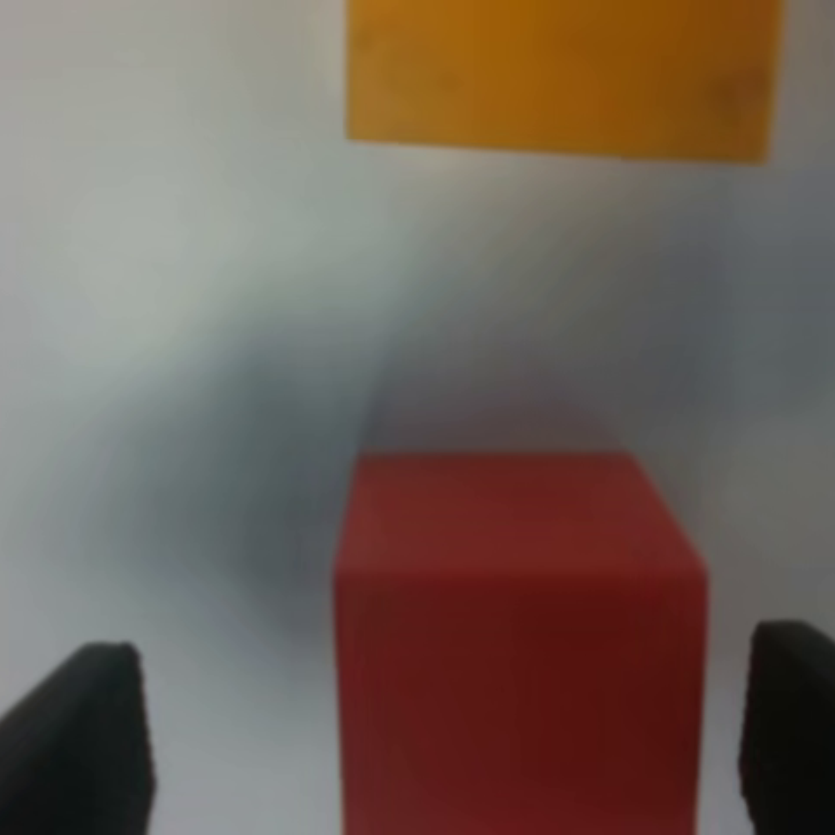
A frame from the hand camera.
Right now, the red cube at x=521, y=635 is 2.1 cm from the gripper tips.
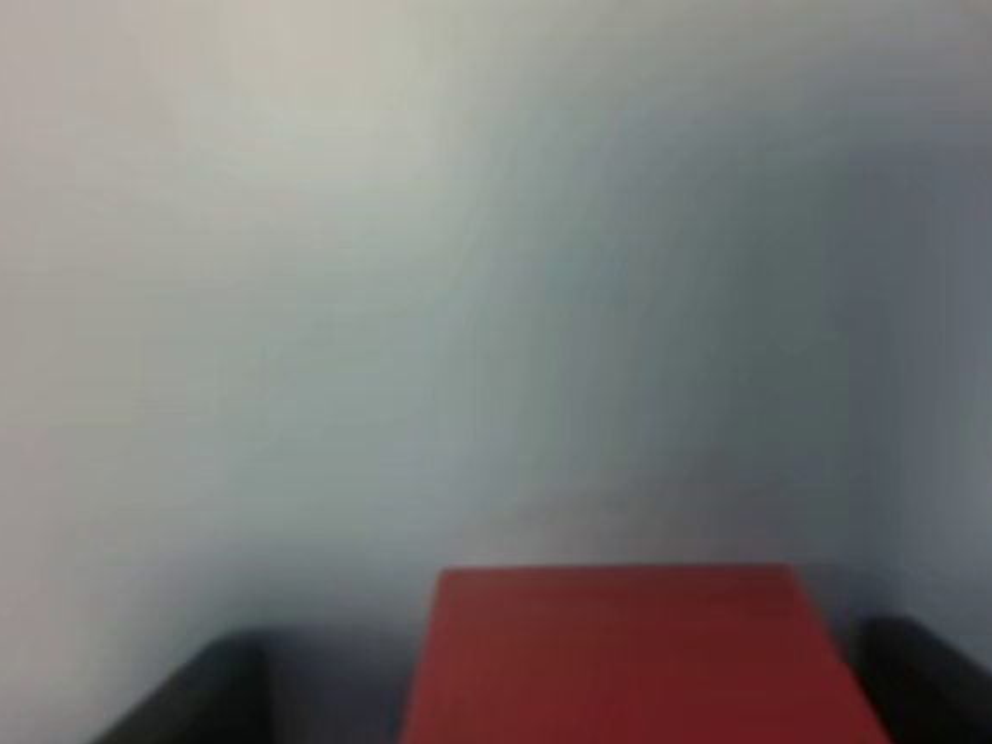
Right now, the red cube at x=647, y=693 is 2.6 cm from the gripper tips.
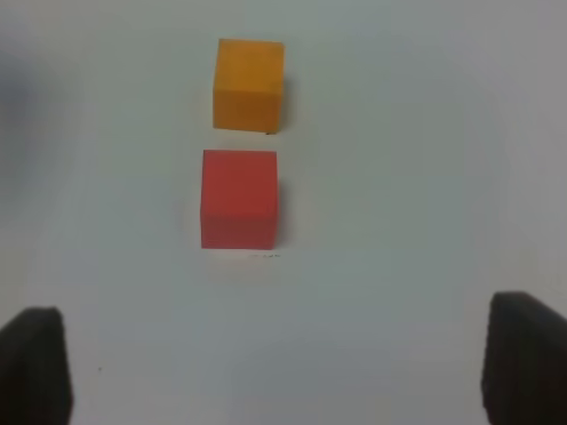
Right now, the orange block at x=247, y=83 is 29.5 cm from the gripper tips.
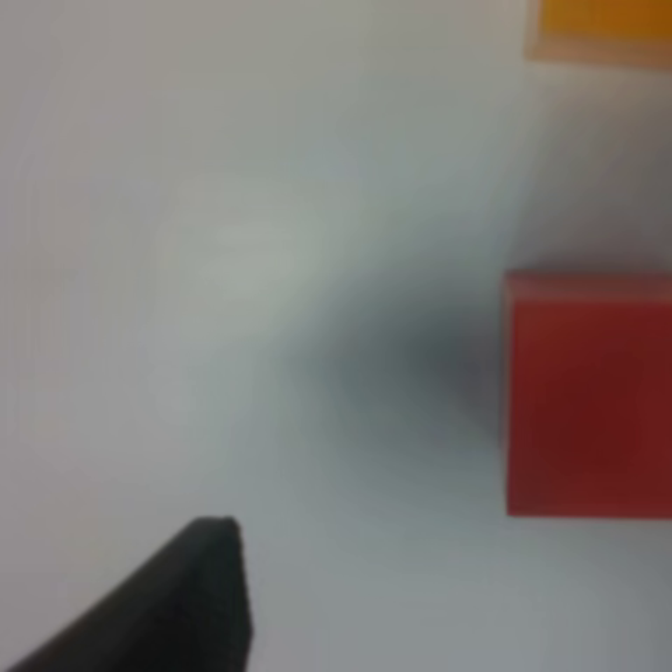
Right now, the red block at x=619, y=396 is 4.0 cm from the gripper tips.
